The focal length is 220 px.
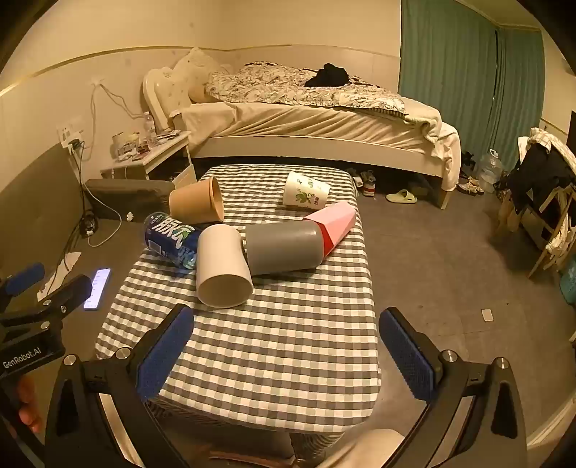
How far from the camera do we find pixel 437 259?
1.005 metres

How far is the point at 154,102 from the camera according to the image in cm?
109.9

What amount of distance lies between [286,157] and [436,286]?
1184mm

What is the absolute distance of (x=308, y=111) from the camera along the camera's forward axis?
3.766 ft

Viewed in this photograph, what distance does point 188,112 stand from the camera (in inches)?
48.32

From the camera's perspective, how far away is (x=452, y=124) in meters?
2.125

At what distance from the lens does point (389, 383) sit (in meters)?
0.580

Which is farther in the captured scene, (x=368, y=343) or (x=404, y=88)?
(x=404, y=88)

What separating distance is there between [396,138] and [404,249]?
66.9 centimetres

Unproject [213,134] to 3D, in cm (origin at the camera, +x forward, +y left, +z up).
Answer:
(128.5, 47.9, 64.8)

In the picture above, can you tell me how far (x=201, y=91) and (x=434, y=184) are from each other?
196.1 centimetres

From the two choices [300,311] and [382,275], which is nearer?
[300,311]

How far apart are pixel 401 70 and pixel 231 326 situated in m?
3.028

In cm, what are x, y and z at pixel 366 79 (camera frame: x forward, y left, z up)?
(205.8, -93.0, 183.6)

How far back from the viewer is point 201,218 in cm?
37.5

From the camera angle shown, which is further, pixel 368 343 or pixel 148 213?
pixel 148 213

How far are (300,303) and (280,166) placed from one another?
16.42 inches

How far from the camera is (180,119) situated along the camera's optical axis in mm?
1243

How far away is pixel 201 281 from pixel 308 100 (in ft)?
4.209

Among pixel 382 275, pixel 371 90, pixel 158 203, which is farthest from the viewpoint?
pixel 371 90

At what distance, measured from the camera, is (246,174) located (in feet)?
1.849

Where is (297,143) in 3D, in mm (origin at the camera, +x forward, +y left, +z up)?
(1261, -56, 541)

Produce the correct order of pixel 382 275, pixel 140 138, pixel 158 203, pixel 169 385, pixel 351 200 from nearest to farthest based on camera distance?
pixel 169 385, pixel 351 200, pixel 158 203, pixel 382 275, pixel 140 138
